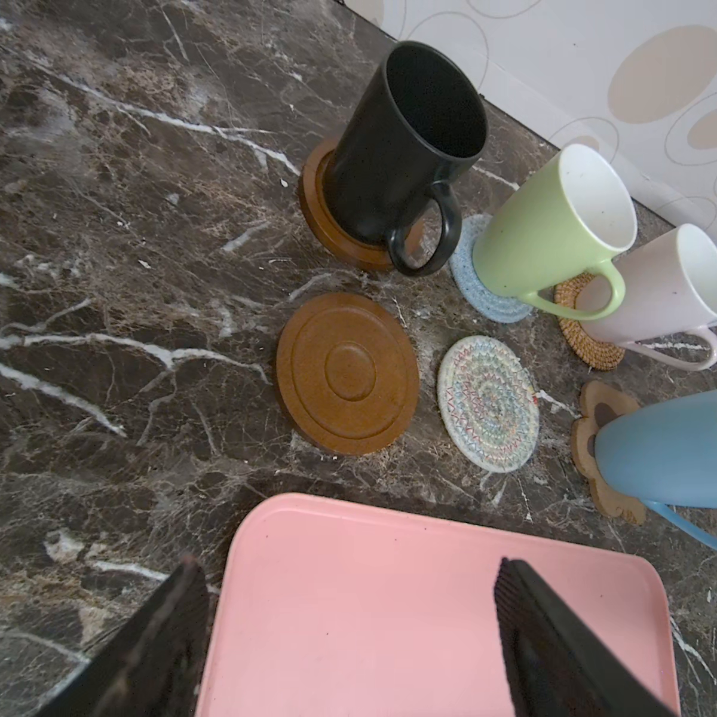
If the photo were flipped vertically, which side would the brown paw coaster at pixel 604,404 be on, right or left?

Right

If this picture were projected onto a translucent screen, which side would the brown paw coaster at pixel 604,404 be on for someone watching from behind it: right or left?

Left

